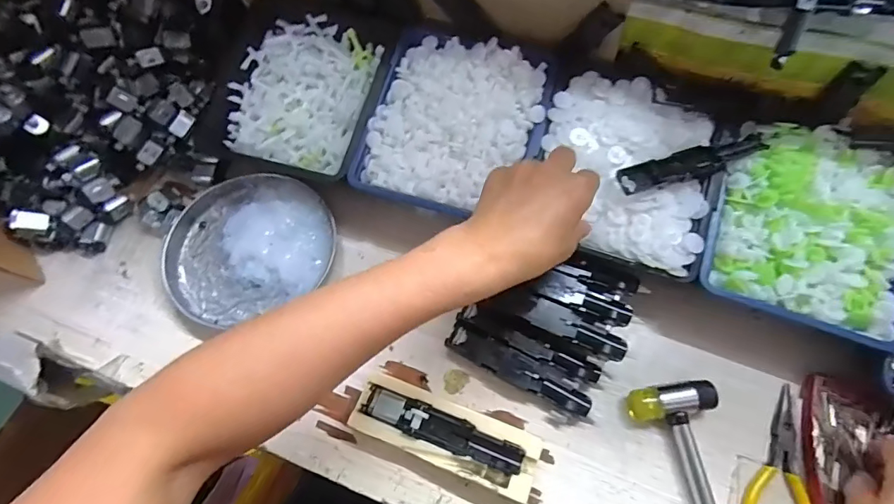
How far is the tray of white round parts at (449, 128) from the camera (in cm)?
38.9
